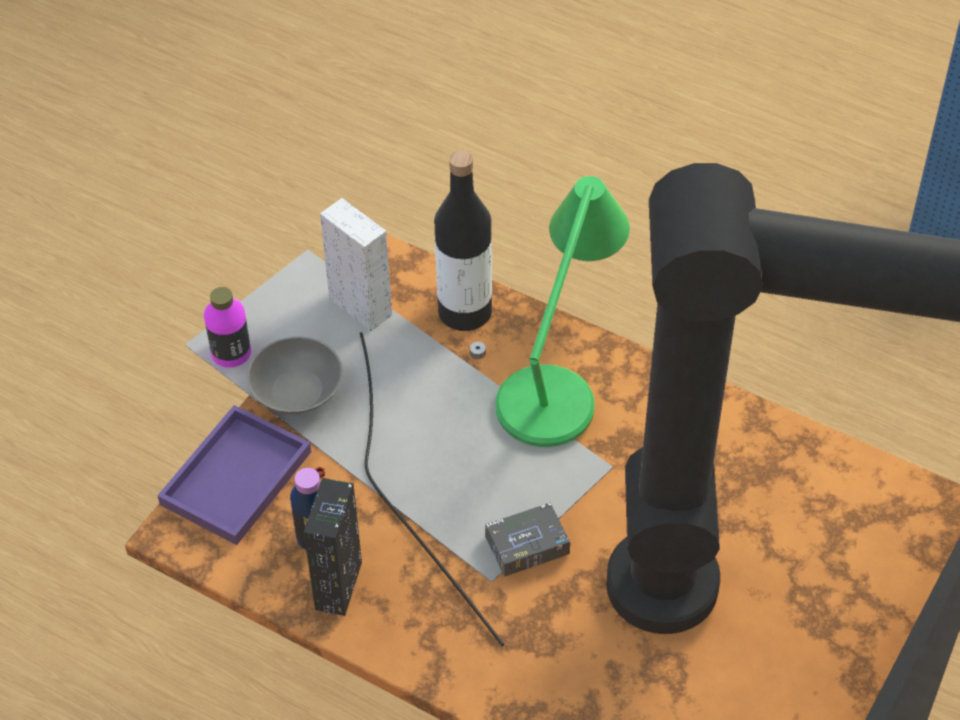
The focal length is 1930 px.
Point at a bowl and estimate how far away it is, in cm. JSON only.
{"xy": [295, 375], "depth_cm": 262.4}
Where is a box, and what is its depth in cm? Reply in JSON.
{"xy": [527, 539], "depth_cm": 242.4}
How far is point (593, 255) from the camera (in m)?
2.58
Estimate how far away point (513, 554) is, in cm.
241.0
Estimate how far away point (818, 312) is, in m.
3.67
